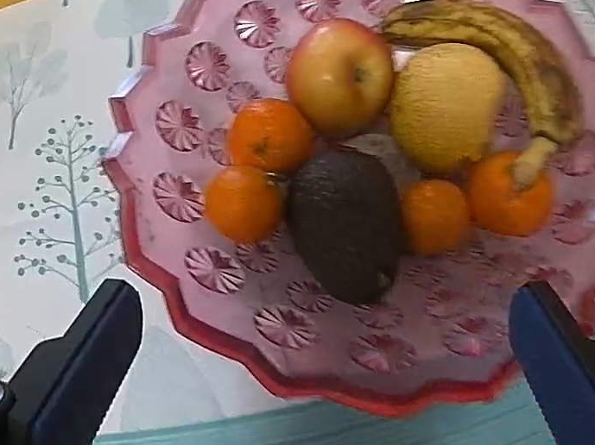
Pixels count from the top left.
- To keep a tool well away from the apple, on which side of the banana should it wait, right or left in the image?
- right
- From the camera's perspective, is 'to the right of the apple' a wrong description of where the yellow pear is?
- no
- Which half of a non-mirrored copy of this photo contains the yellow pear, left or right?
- right
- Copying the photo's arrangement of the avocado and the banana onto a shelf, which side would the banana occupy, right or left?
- right
